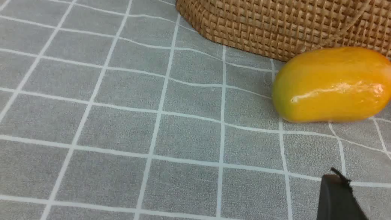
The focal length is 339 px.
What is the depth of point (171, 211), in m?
0.204
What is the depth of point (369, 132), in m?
0.312
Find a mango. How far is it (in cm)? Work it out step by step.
Pixel: (334, 84)
Edges: (333, 48), (335, 121)
Span in pixels = √((335 − 333)² + (121 − 48)²) = 73 px
True span ≈ 6.0 cm
Distance from the camera = focal length × true span ÷ span in pixels = 339 × 6.0 ÷ 73 = 27.9 cm
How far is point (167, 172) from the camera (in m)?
0.221
